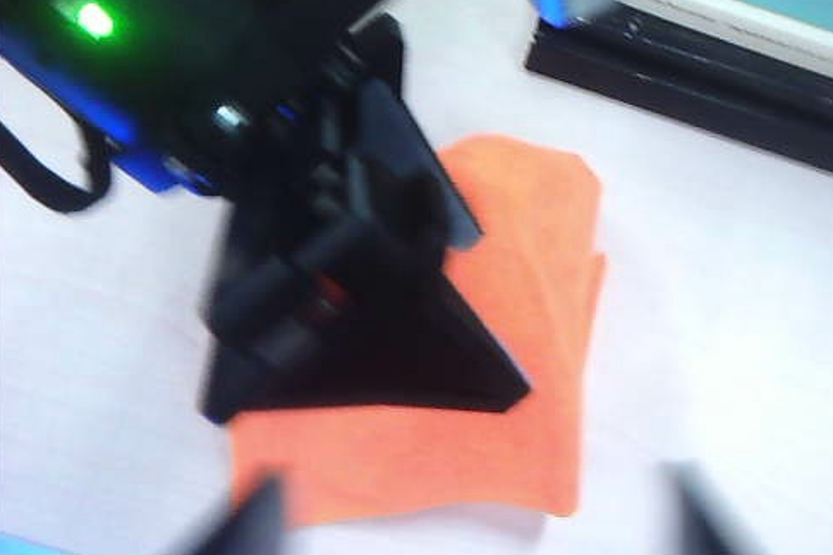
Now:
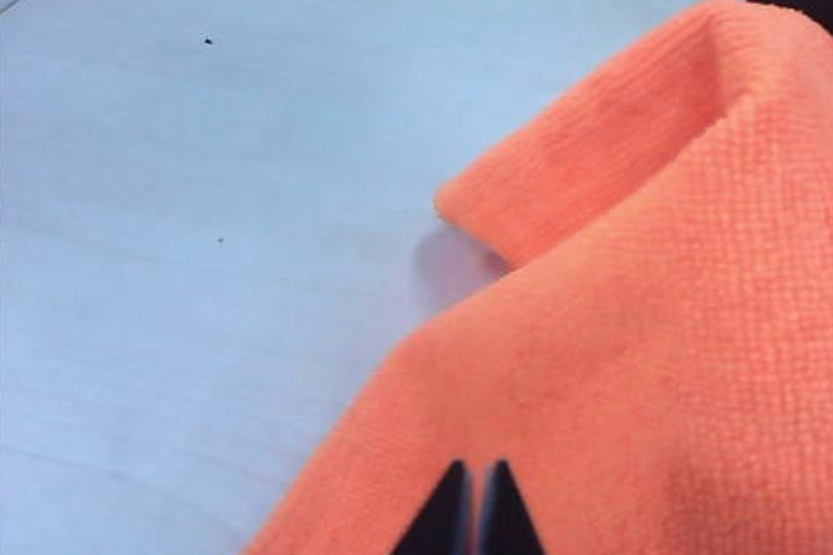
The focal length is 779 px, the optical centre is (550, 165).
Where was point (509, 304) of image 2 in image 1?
hidden
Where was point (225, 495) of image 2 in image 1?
[184, 313]
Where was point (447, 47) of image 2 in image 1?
hidden
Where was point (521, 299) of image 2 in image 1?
hidden
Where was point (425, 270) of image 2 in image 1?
hidden
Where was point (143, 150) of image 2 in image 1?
hidden
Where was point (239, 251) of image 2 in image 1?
hidden
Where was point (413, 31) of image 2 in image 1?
out of view
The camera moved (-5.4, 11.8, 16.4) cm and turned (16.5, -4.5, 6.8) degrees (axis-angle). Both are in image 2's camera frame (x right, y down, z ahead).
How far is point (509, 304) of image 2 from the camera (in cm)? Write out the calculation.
In image 1: hidden, so can't triangulate
Estimated depth ≈ 17.0 cm
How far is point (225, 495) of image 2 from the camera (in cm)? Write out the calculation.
In image 1: (184, 313)
Lens distortion: small
With the camera's turn undone = (184, 313) rotated by (-16.5, 4.5, -6.8) degrees = (256, 600)
Shift in y = 600 − 495 = 105 px
Pixels from centre = 600 − 165 = 435 px
Depth = (focal length × move down − pixels from centre × move ahead) ÷ shift = (779 × 11.8 − 435 × 16.4) ÷ 105 = (9192.2 − 7134) ÷ 105 = 2058.2 ÷ 105 = 19.6 cm
